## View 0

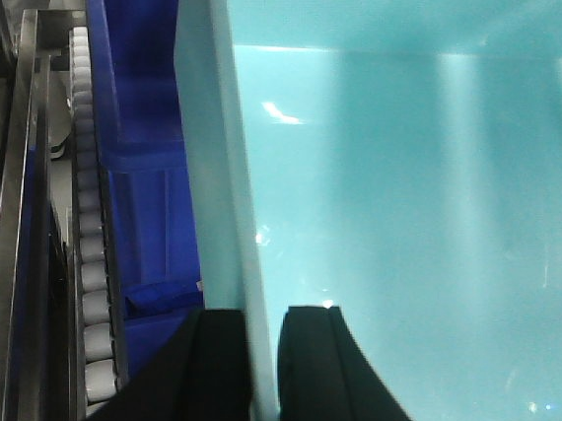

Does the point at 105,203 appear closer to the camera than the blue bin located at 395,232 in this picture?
no
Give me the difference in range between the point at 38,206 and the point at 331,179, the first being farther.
25.8 cm
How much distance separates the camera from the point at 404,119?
24.1 cm
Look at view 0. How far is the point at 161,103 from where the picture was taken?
69.9 cm
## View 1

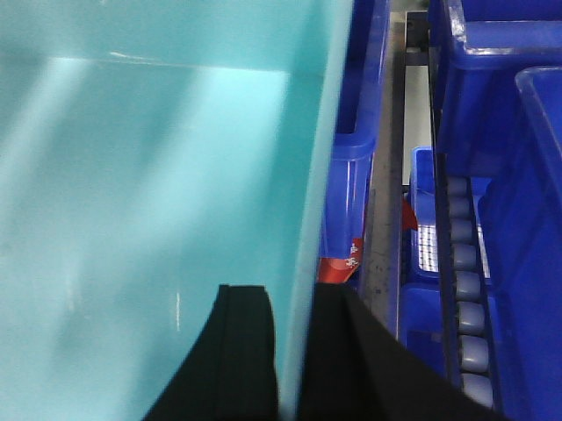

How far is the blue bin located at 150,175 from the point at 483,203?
42.4 cm
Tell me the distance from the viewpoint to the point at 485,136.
50.0 cm
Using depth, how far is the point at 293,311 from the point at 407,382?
3.2 cm
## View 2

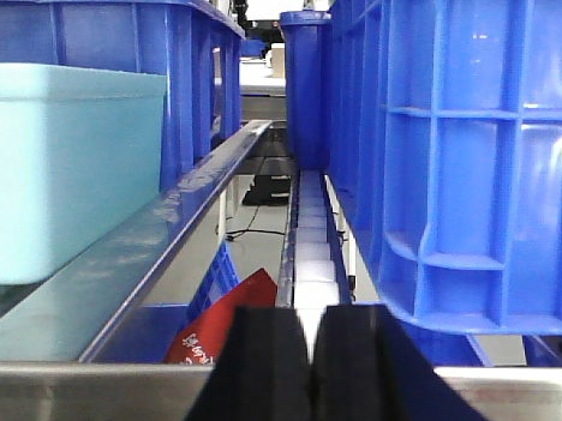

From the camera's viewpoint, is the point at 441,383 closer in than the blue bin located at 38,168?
yes
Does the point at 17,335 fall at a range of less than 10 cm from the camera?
no
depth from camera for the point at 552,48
20.5 cm
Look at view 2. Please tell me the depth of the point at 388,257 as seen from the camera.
25.1 cm
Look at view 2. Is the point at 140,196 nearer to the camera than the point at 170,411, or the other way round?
the point at 170,411
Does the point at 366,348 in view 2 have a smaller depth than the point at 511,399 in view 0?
yes
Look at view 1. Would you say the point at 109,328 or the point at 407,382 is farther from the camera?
the point at 109,328
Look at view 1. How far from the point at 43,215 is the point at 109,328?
6.7 cm
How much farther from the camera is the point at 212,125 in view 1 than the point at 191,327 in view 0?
12.5 cm
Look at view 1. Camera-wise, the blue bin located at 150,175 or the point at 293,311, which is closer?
the point at 293,311
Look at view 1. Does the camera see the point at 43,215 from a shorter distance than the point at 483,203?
yes
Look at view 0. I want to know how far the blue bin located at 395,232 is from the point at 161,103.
55.0 cm
